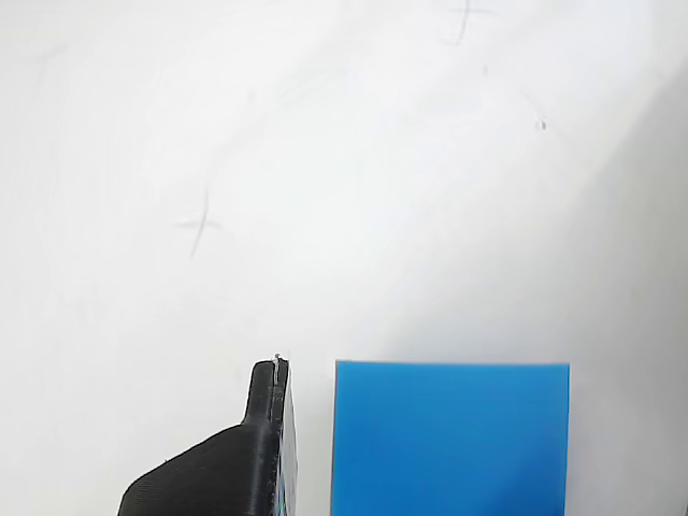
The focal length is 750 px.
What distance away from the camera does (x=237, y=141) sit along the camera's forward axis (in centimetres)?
20.6

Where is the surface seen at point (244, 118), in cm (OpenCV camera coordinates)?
(-3.4, -4.1, 20.9)

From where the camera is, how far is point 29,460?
0.612ft

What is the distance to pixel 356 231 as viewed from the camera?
0.644 feet

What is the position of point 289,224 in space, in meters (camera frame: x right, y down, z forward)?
(-0.020, -0.010, 0.201)

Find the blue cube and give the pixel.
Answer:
[452,441]

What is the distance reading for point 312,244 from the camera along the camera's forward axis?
19.8 centimetres

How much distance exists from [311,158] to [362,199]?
0.019 metres

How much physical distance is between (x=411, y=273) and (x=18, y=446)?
0.124 meters

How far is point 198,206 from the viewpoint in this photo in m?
0.204

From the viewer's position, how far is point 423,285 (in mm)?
192

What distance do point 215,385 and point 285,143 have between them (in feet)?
0.229

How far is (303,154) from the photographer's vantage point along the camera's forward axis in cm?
20.4

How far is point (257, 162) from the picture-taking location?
0.205 m
